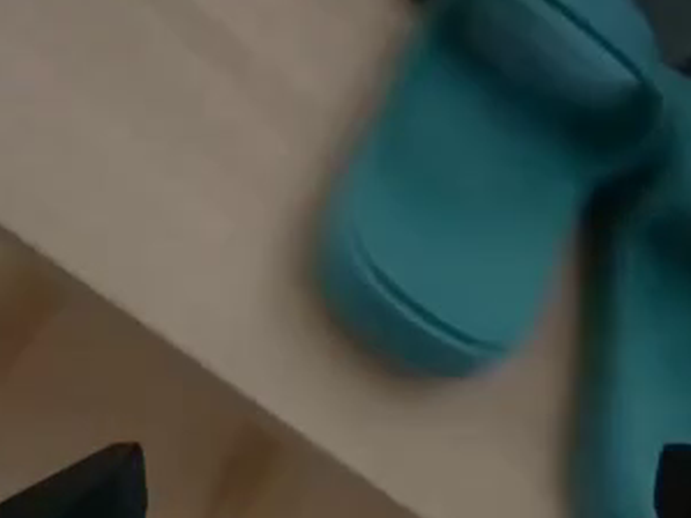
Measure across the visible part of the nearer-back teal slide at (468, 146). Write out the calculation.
Real size: about 8.9 cm
Edges: (386, 101), (582, 210)
Apparent size = sqrt((582 - 386)^2 + (210 - 101)^2) = 224 px
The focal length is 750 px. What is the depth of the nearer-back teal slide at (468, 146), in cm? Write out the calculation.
Distance = focal length * real size / apparent size = 750 * 8.9 / 224 = 29.8 cm
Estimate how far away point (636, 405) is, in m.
0.274
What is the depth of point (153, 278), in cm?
22.9
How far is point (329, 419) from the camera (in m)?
0.241
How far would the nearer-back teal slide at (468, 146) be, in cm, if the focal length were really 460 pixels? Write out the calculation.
Distance = focal length * real size / apparent size = 460 * 8.9 / 224 = 18.3 cm
